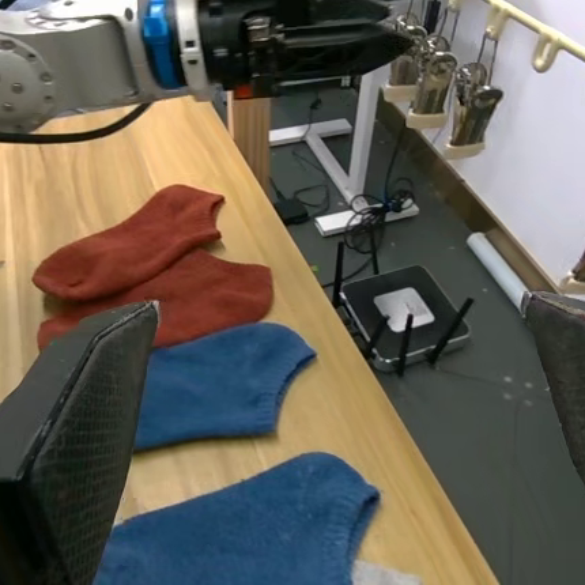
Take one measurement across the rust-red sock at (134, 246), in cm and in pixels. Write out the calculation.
Actual span ≈ 18.4 cm
Endpoints: (53, 294), (222, 196)
Apparent span = √((222 − 53)² + (294 − 196)²) = 195 px
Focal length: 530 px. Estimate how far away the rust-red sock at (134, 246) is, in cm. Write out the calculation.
Distance from the camera = focal length × actual span / apparent span = 530 × 18.4 / 195 = 50.0 cm
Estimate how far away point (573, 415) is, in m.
0.088
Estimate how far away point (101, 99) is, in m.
0.305
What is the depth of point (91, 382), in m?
0.073
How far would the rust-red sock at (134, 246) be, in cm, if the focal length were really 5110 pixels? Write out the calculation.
Distance from the camera = focal length × actual span / apparent span = 5110 × 18.4 / 195 = 482.2 cm
